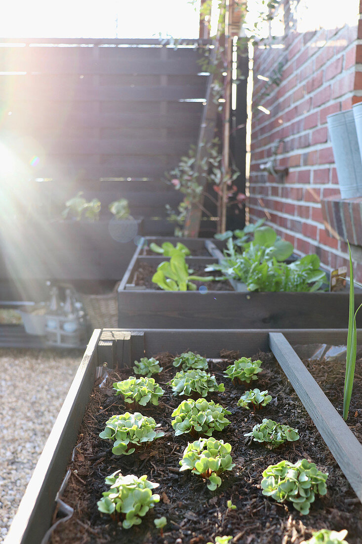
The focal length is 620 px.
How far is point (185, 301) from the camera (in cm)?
186.6
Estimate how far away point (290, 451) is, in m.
1.260
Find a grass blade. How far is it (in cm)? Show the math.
Pixel: (349, 344)
Endpoints: (346, 420), (347, 242)
Apparent size = sqrt((347 - 346)^2 + (420 - 242)^2) = 178 px
Actual size ≈ 37.3 cm
Distance = focal length * actual size / apparent size = 620 * 37.3 / 178 = 129.9 cm
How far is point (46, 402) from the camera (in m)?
2.535
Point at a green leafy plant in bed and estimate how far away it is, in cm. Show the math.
Pixel: (269, 265)
Endpoints: (209, 265), (326, 278)
Apparent size = sqrt((326 - 209)^2 + (278 - 265)^2) = 118 px
Actual size ≈ 37.2 cm
Distance = focal length * actual size / apparent size = 620 * 37.2 / 118 = 195.5 cm
